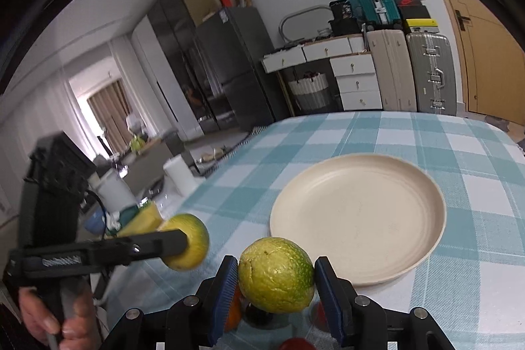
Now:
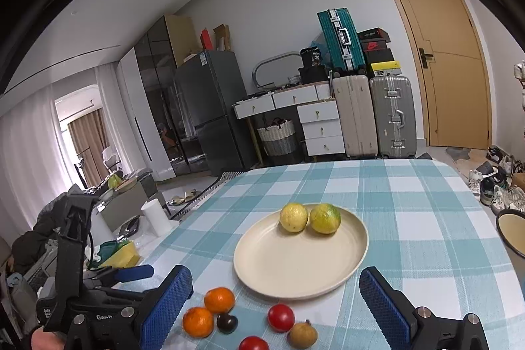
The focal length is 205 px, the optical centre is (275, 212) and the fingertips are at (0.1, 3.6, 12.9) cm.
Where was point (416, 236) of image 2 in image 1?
[489, 208]
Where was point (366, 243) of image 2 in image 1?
[441, 208]
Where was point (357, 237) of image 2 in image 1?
[425, 199]
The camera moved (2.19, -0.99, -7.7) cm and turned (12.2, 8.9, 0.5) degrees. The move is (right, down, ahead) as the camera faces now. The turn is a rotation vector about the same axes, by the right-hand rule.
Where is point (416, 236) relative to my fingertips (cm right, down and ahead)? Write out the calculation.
Same point in image 1: (489, 208)
Lens distortion: too large to triangulate
Depth by eye: about 26.4 cm
Right of the camera: about 22.0 cm
Down from the camera: about 3.8 cm
From the fingertips = (right, down, depth) - fingertips = (22.0, 3.8, 26.4) - (0.1, 3.6, 12.9) = (21.9, 0.2, 13.5) cm
Between the fingers? no
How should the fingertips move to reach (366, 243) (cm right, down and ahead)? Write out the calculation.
Same point in image 1: (441, 208)
Lens distortion: too large to triangulate
Depth by eye: about 25.6 cm
Right of the camera: about 12.2 cm
Down from the camera: about 4.2 cm
From the fingertips = (right, down, depth) - fingertips = (12.2, 4.2, 25.6) - (0.1, 3.6, 12.9) = (12.1, 0.6, 12.7) cm
Between the fingers? no
